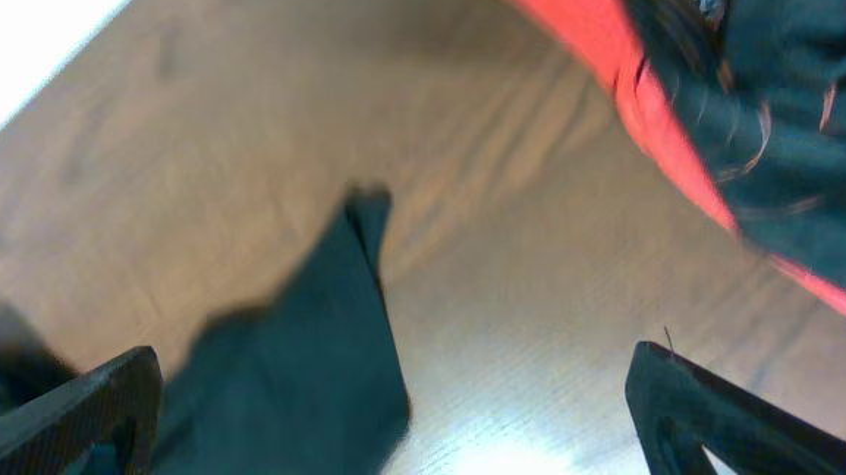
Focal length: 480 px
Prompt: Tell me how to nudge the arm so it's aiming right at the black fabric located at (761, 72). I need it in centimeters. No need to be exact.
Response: 20 cm to the right; 3 cm up

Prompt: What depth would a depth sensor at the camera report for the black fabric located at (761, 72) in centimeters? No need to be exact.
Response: About 26 cm

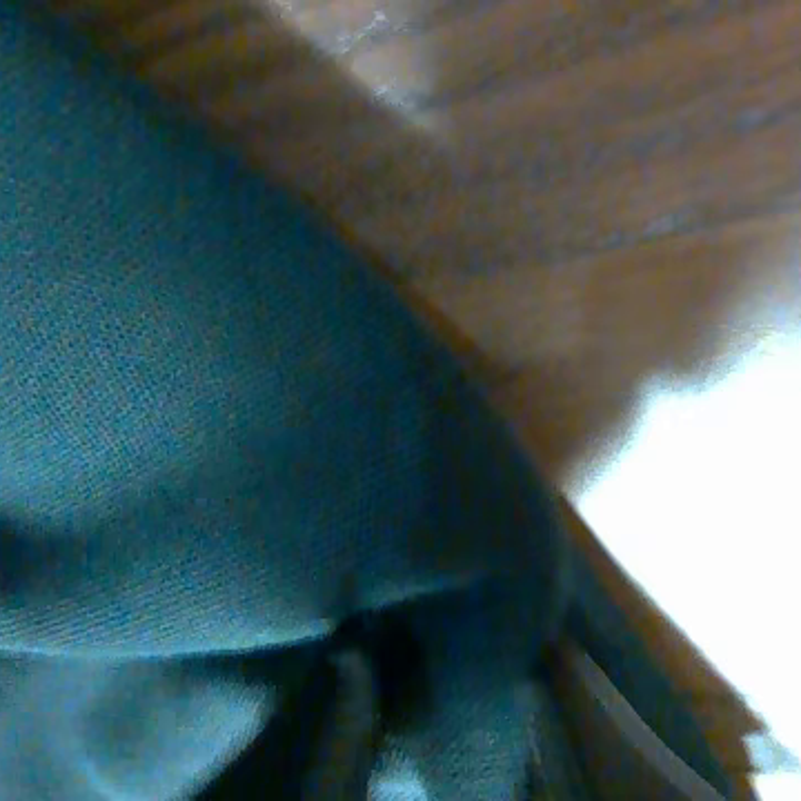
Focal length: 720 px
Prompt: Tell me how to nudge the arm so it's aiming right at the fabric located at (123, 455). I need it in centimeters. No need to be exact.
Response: 4 cm to the left; 3 cm up

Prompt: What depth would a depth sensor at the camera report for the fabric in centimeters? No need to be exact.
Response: About 9 cm

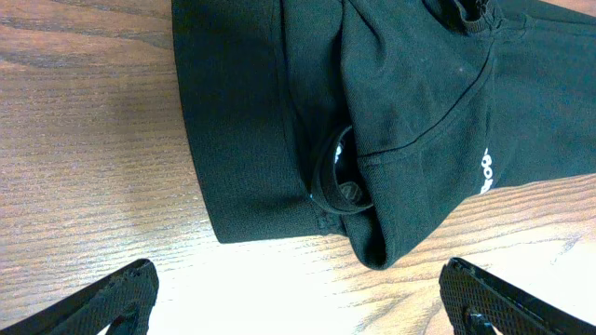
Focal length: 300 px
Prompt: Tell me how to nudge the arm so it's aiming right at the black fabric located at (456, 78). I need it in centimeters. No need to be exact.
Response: 12 cm to the right; 3 cm up

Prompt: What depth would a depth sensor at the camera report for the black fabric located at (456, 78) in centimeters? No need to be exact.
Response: About 22 cm

